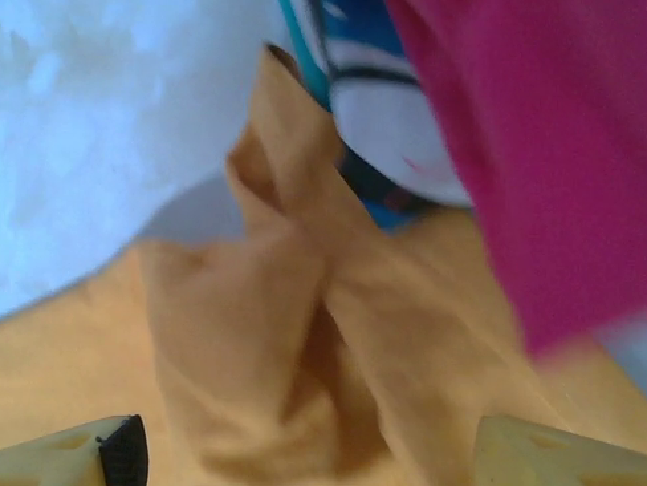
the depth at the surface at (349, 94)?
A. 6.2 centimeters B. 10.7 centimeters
B. 10.7 centimeters
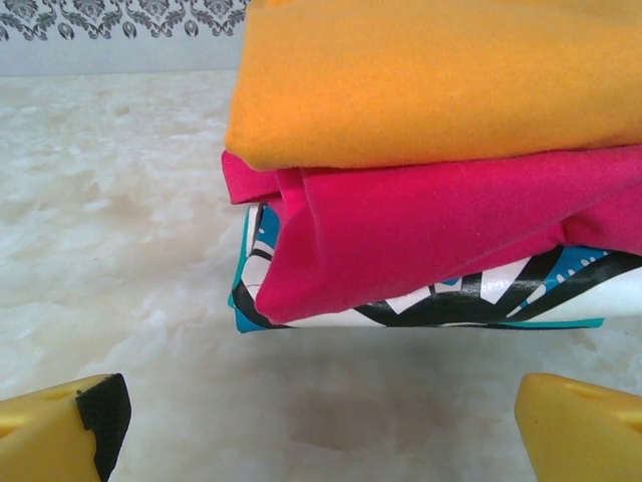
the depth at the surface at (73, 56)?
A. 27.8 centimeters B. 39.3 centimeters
B. 39.3 centimeters
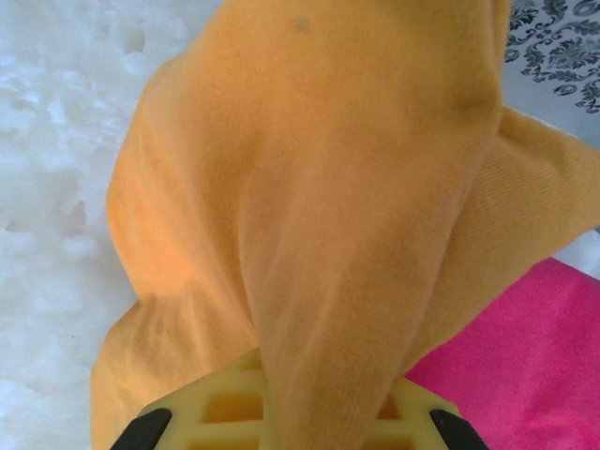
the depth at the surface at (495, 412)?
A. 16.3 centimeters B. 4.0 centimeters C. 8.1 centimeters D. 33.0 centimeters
A. 16.3 centimeters
